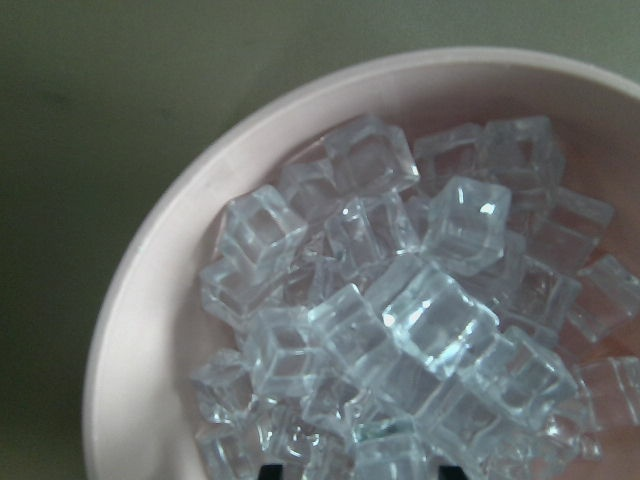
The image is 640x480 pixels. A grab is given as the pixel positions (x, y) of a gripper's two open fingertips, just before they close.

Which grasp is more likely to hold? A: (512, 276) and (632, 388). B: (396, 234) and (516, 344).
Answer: B

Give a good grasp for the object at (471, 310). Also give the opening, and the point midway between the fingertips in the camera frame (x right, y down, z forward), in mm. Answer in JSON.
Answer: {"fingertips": [[356, 265], [481, 380]], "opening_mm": 54, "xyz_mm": [31, 27, 147]}

